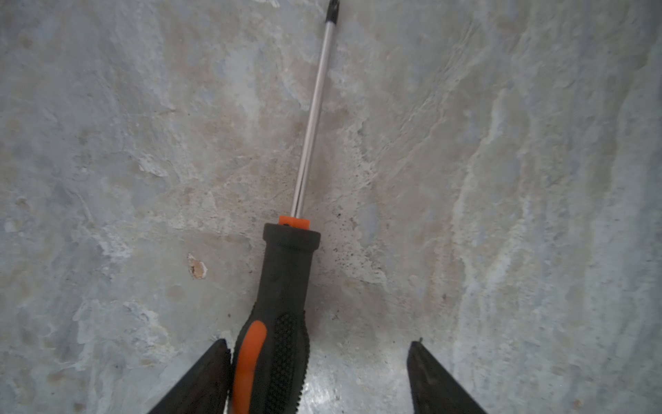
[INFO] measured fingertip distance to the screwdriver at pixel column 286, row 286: 3.1cm
